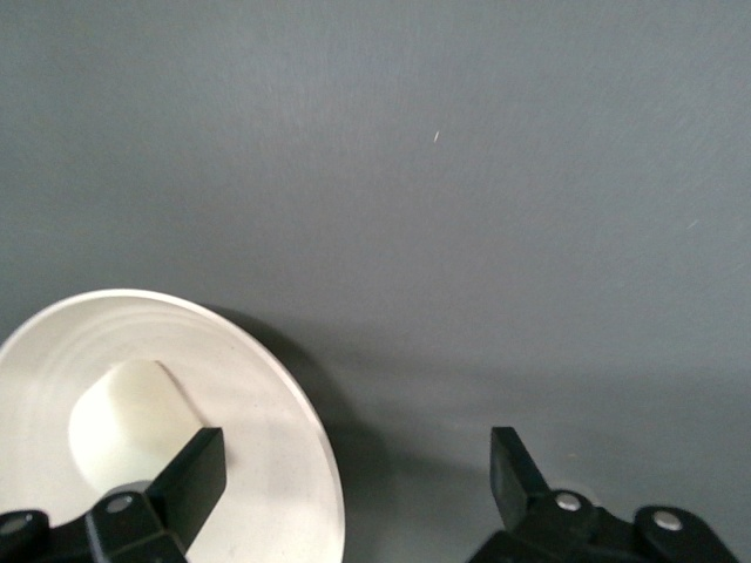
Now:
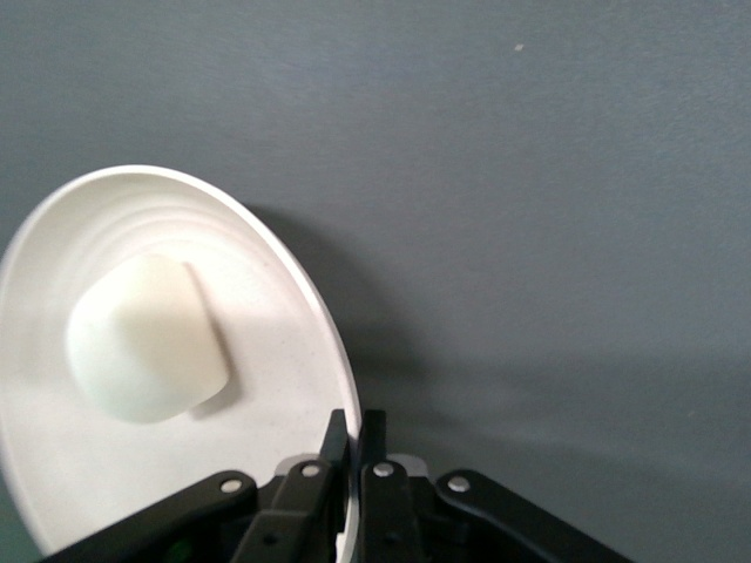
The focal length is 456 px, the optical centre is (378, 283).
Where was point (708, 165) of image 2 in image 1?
[582, 251]
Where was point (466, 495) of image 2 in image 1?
on the gripper
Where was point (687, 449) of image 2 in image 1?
[561, 485]
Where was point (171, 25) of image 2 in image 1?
[143, 98]
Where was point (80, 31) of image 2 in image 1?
[64, 96]
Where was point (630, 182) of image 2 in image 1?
[520, 260]
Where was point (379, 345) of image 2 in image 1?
[310, 383]
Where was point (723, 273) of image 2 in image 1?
[593, 340]
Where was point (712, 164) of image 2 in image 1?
[585, 250]
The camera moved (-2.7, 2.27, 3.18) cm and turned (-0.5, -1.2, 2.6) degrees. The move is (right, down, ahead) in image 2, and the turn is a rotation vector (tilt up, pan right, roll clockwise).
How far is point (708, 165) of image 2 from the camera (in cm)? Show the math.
Match in image 1: (582, 251)
Lens distortion: small
Without the rotation = (582, 251) rotated by (0.5, 1.2, -2.6) degrees = (592, 237)
Disparity in x = 592 − 708 = -116 px
Pixels from centre = 592 − 378 = 214 px
Depth = (focal length × move right − pixels from centre × move ahead) / disparity = (456 × (-2.7) − 214 × 3.18) / (-116) = (-1231.2 − 680.52) / (-116) = -1911.72 / (-116) = 16.5 cm
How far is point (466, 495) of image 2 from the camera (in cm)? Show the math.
Match in image 1: it moves with the camera, so can't triangulate
Depth ≈ 10.5 cm
